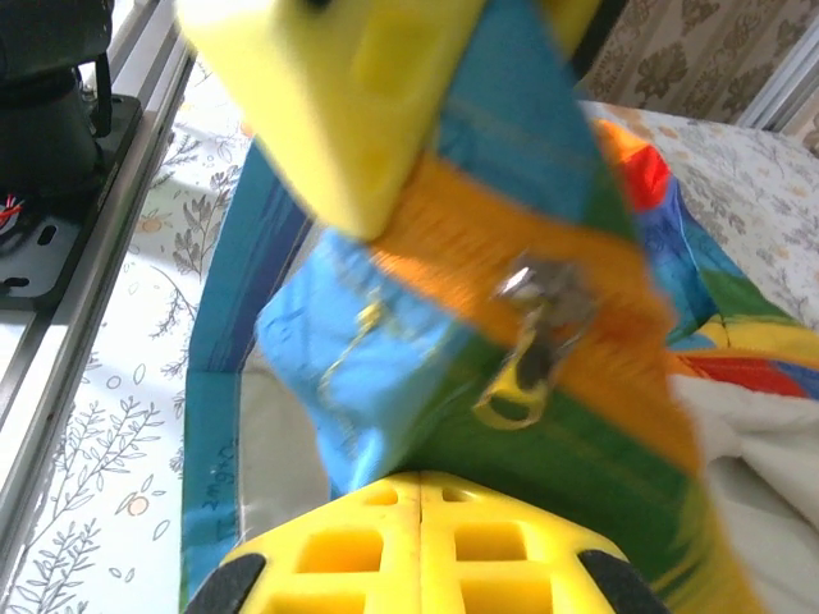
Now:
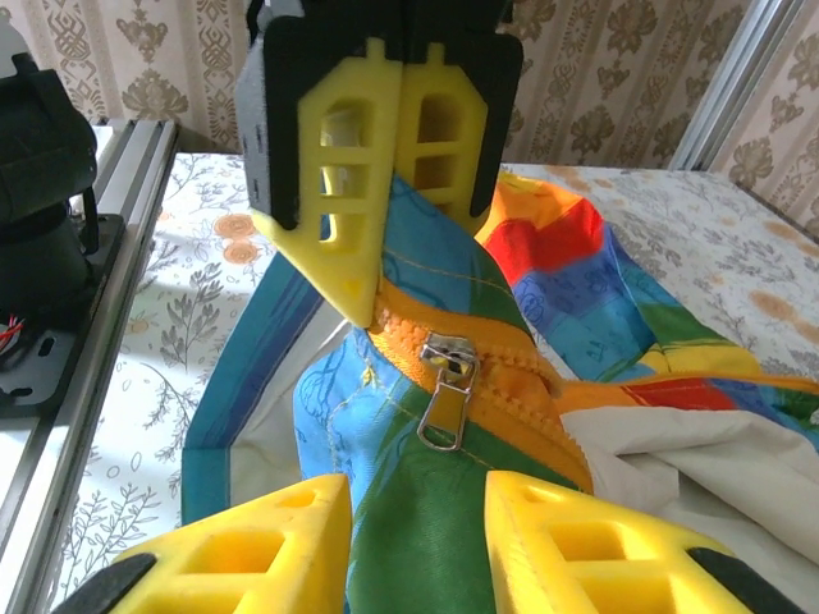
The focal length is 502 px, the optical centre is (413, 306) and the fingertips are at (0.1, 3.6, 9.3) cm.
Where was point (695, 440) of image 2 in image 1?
[762, 425]
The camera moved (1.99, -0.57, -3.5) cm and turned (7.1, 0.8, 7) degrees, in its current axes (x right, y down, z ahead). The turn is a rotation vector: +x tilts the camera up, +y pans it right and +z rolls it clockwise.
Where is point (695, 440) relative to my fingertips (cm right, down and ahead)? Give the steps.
Same point in image 1: (762, 425)
Lens distortion: small
With the camera's turn undone = (762, 425) rotated by (-7.1, -0.8, -7) degrees = (779, 446)
Disparity in x = 779 - 695 = 84 px
Pixels from centre = 779 - 413 = 366 px
Depth = (focal length * move right - pixels from centre * move ahead) / disparity = (502 * 1.99 - 366 * (-3.5)) / 84 = (998.98 - (-1281)) / 84 = 2279.98 / 84 = 27.1 cm
Right of the camera ~ 15.4 cm
Down from the camera ~ 7.3 cm
Offset = (right, down, depth) - fingertips = (15.4, 7.3, 27.1) - (0.1, 3.6, 9.3) = (15.3, 3.7, 17.8) cm
Between the fingers? no
